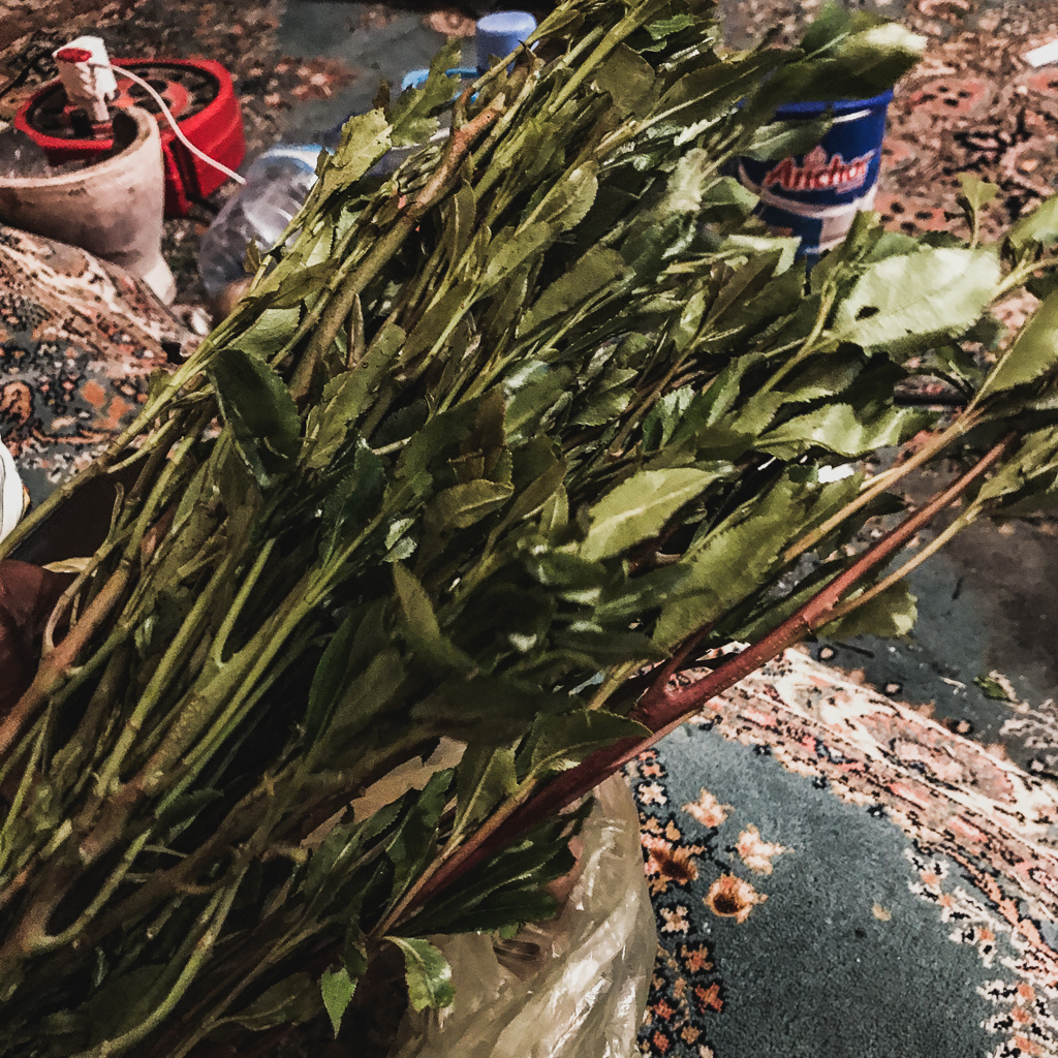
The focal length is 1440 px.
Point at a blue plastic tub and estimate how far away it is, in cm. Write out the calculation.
Location: (823, 174)
Opposite edges: (777, 232), (889, 91)
Apparent size = sqrt((889 - 777)**2 + (232 - 91)**2) = 180 px
Physical size ~ 12.7 cm
Distance from the camera = focal length * physical size / apparent size = 1440 * 12.7 / 180 = 101.6 cm
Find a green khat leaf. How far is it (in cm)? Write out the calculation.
Location: (918, 298)
Opposite edges: (831, 327), (998, 270)
Apparent size = sqrt((998 - 831)**2 + (327 - 270)**2) = 176 px
Physical size ~ 7.3 cm
Distance from the camera = focal length * physical size / apparent size = 1440 * 7.3 / 176 = 59.7 cm
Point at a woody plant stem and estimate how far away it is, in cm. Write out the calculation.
Location: (697, 692)
Opposite edges: (417, 899), (1010, 442)
Apparent size = sqrt((1010 - 417)**2 + (899 - 442)**2) = 749 px
Physical size ~ 30.8 cm
Distance from the camera = focal length * physical size / apparent size = 1440 * 30.8 / 749 = 59.2 cm
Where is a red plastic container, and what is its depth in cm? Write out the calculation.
Location: (186, 105)
Opposite edges: (17, 115), (241, 129)
Apparent size = sqrt((241 - 17)**2 + (129 - 115)**2) = 224 px
Physical size ~ 20.4 cm
Distance from the camera = focal length * physical size / apparent size = 1440 * 20.4 / 224 = 131.1 cm
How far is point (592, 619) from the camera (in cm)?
54.8
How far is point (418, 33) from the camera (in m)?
1.606
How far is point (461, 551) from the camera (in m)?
0.575
